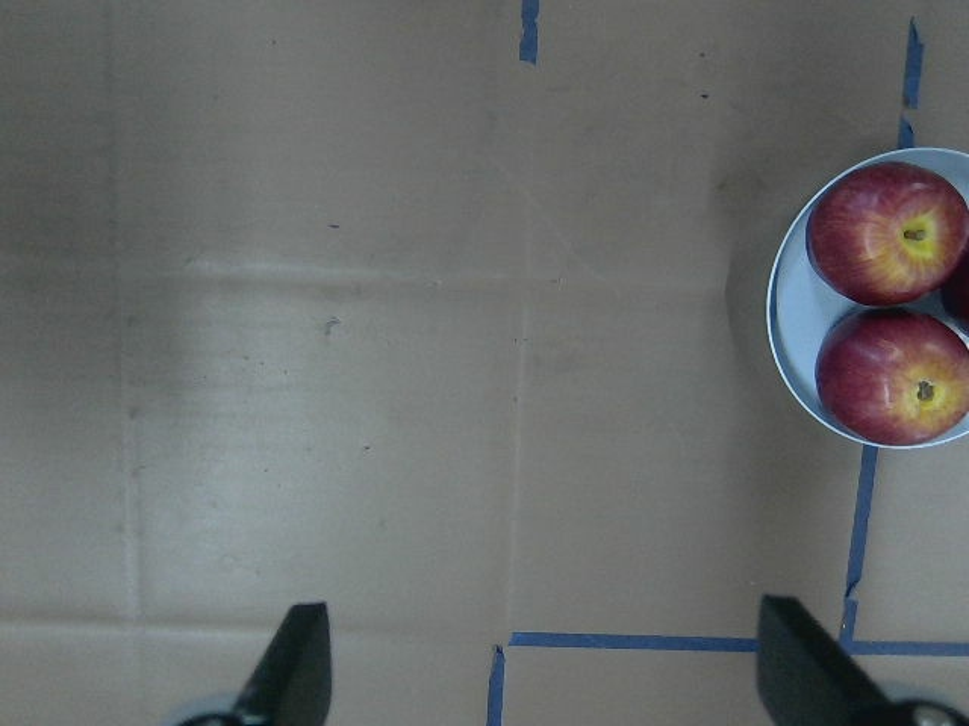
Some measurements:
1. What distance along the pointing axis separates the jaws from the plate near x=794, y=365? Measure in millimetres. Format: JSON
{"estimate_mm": 283}
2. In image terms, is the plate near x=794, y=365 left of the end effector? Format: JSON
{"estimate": false}
